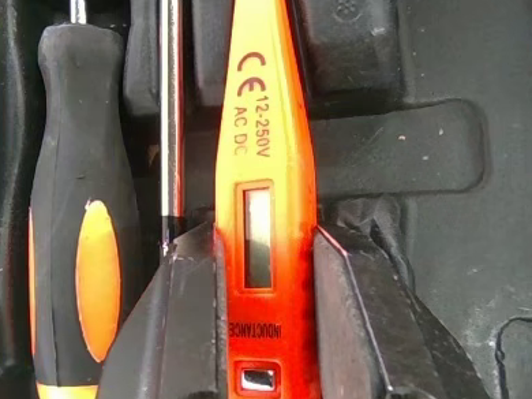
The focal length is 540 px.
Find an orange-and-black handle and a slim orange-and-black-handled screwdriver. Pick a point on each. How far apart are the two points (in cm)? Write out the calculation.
Orange-and-black handle: pixel (86, 257), depth ≈ 10.5 cm
Slim orange-and-black-handled screwdriver: pixel (265, 170), depth ≈ 9.3 cm
Gap across the image ≈ 3.7 cm
Depth gap = 10.5 - 9.3 = 1.2 cm
Total distance = √(gap across the image² + depth gap²) = √(3.7² + 1.2²) = 3.9 cm
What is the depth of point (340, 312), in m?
0.075
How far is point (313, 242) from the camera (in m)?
0.092
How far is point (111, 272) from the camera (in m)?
0.106
